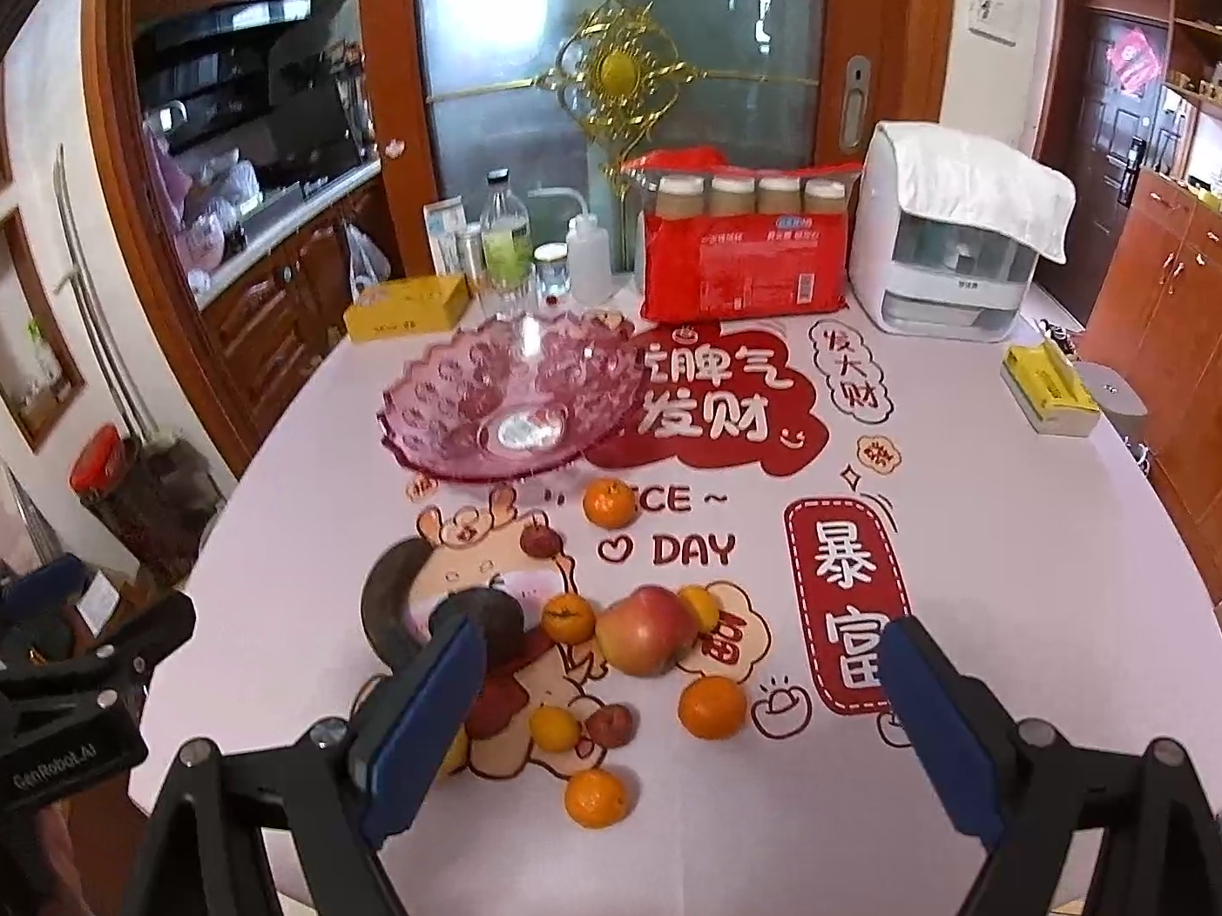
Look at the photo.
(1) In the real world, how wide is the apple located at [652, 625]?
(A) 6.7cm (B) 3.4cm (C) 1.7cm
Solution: A
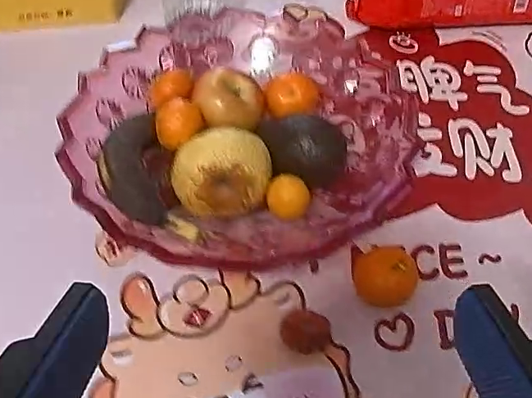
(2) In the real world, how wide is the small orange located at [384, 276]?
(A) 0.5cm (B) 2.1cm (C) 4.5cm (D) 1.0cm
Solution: C
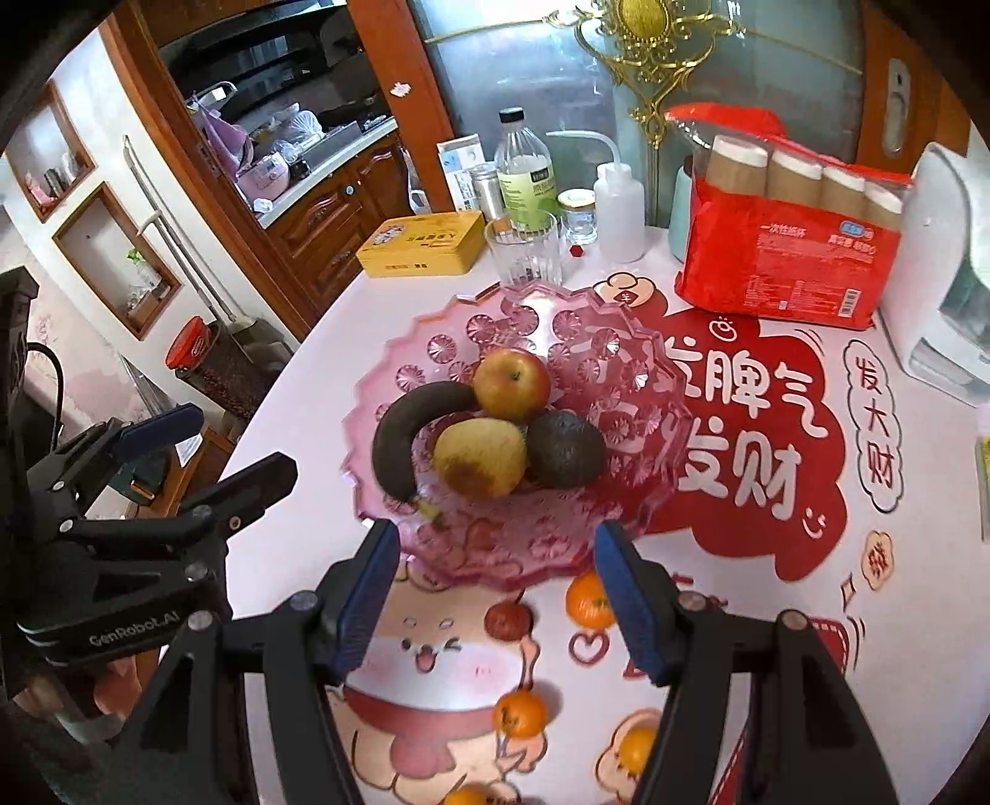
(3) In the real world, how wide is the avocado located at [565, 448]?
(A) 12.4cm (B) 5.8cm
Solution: B
